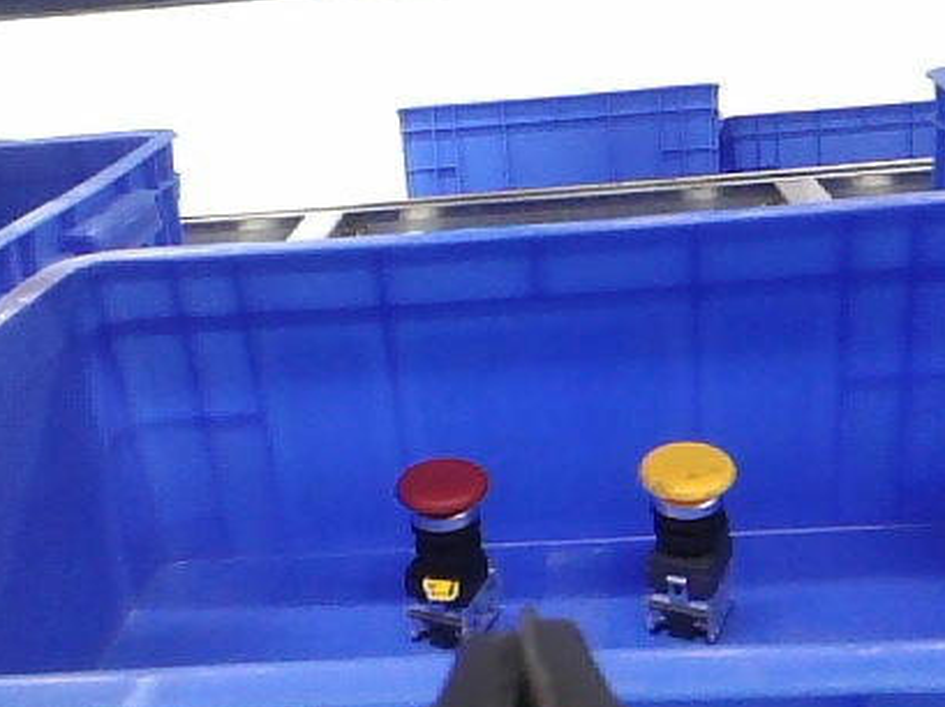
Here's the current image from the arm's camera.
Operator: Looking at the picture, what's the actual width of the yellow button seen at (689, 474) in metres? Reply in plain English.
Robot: Best guess: 0.037 m.
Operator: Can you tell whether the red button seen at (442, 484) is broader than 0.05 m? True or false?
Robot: false
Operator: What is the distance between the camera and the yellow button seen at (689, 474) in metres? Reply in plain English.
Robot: Maybe 0.457 m.
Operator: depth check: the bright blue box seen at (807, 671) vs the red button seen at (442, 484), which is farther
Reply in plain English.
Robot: The red button is the more distant one.
